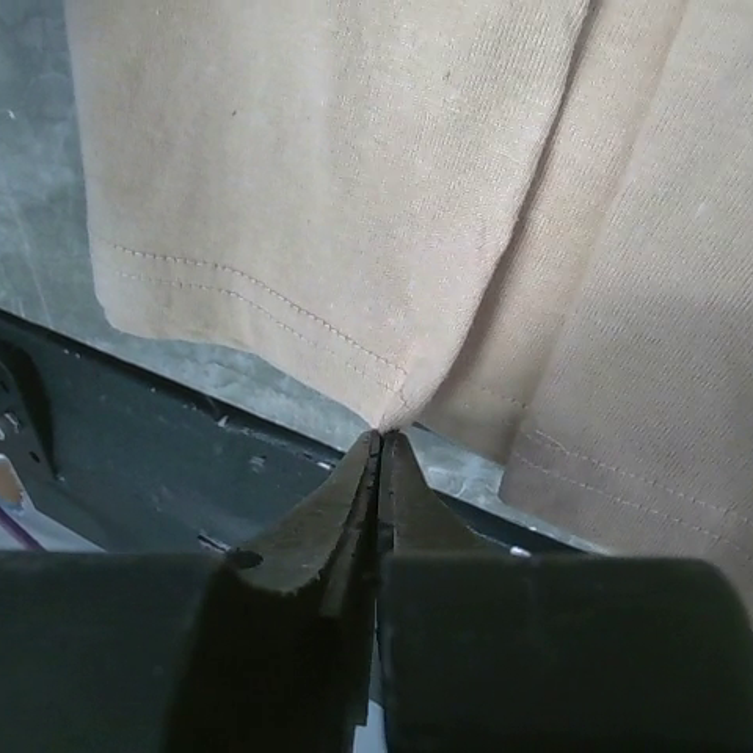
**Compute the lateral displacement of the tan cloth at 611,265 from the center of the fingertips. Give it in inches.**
right by 1.7in

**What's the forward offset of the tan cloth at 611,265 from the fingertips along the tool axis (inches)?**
0.2in

